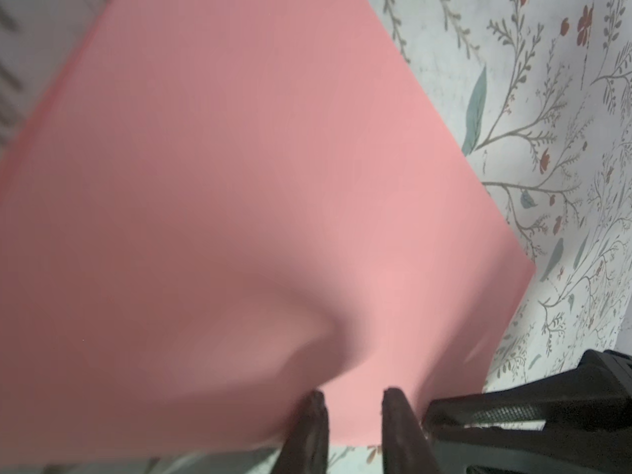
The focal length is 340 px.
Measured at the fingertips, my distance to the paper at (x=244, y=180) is 0.067 m.
